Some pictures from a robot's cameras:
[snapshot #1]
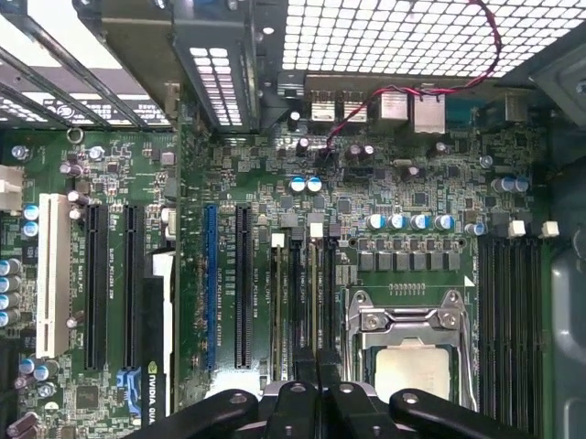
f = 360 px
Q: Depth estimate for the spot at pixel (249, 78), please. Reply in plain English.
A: It's roughly 0.141 m from the lens.
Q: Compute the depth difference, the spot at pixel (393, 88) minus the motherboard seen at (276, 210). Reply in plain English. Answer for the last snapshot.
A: About -0.051 m.
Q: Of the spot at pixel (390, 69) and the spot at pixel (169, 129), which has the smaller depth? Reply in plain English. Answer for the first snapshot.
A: The spot at pixel (390, 69), it seems.
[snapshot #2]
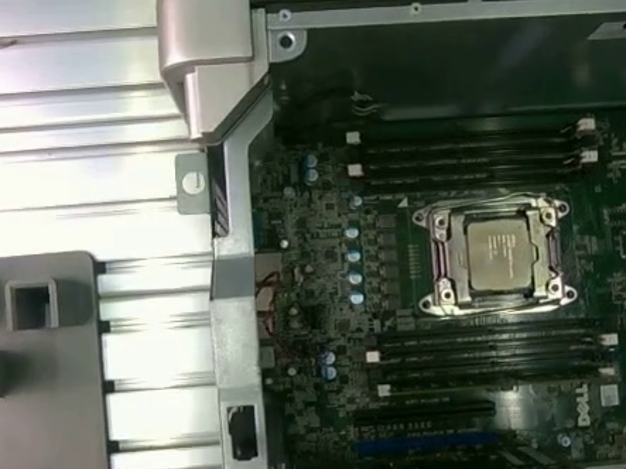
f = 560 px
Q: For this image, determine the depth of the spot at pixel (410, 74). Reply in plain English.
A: The spot at pixel (410, 74) sits about 0.291 m away.
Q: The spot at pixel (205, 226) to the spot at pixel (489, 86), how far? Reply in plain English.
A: The distance is about 0.194 m.
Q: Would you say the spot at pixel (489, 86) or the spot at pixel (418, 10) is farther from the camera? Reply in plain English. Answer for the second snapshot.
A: The spot at pixel (489, 86) is further away.
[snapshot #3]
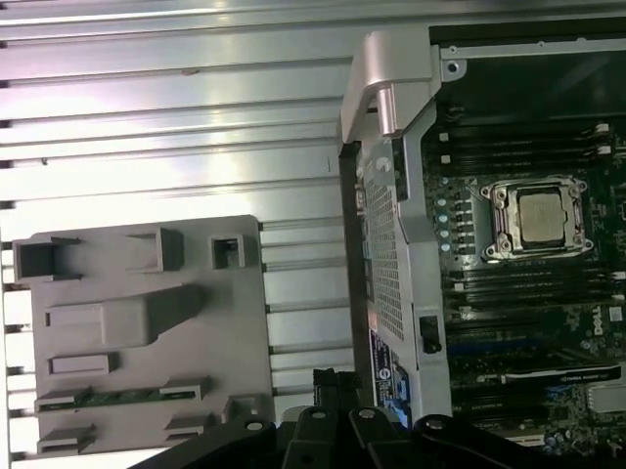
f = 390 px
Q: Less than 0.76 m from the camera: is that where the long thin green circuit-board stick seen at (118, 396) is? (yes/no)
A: yes
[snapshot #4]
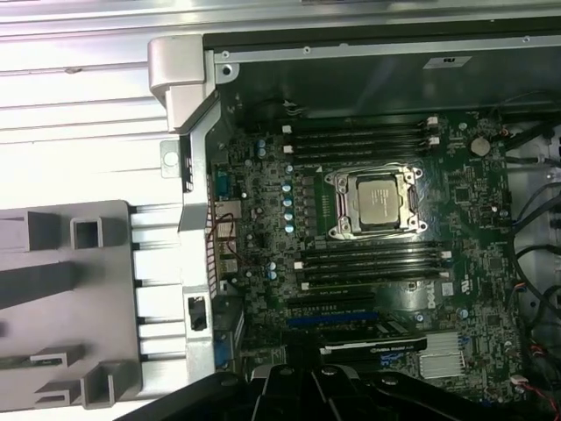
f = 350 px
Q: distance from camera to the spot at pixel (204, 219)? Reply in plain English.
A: The spot at pixel (204, 219) sits about 0.211 m away.
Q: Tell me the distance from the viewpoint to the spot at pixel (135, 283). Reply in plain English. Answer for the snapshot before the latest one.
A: Looks like 0.362 m.
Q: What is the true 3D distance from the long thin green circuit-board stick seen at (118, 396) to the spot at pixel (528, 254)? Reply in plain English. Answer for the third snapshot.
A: 0.400 m
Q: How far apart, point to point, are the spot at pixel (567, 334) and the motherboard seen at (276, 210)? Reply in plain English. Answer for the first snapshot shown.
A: Just about 0.188 m.
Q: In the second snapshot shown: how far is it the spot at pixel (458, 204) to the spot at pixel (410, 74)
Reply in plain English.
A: Close to 0.106 m.
